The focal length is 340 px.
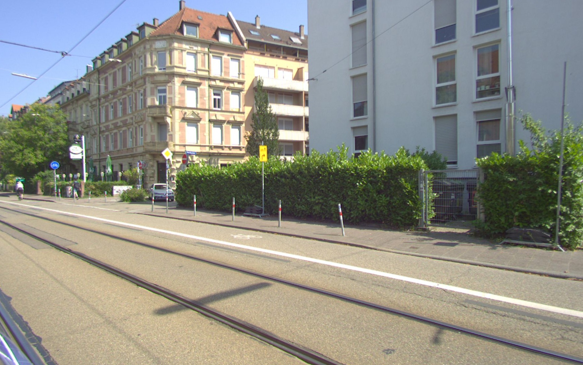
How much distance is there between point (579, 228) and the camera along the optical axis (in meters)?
7.89

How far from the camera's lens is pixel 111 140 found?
40.7 m

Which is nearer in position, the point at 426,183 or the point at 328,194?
the point at 426,183

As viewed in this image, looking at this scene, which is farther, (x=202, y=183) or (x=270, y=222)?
(x=202, y=183)

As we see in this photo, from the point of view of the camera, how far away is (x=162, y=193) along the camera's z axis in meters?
27.7

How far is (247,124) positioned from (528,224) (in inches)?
1231

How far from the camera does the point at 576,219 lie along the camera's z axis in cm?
795

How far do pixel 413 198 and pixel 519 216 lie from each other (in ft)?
8.55

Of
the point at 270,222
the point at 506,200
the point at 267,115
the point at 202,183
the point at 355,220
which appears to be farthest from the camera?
the point at 267,115

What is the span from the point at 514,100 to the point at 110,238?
1516 centimetres

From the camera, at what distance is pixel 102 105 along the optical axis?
1622 inches

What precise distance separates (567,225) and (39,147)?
49312 mm

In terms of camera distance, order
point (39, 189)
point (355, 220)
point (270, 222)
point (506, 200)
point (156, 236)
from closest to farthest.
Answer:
point (506, 200) < point (156, 236) < point (355, 220) < point (270, 222) < point (39, 189)

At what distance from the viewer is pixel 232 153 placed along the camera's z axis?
36209 millimetres

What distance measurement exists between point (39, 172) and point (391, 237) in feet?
163

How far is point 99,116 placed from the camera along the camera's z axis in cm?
4250

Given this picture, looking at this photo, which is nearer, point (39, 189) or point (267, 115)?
point (267, 115)

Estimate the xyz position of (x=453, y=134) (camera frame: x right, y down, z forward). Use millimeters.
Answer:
(7083, -2036, 15185)

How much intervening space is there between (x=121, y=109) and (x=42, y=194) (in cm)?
1509

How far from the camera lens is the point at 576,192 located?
805 cm

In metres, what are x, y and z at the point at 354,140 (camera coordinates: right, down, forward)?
(3.40, -2.20, 18.43)

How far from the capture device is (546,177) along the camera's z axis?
27.2ft

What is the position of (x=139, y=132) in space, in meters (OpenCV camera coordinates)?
(-16.07, -5.16, 35.23)
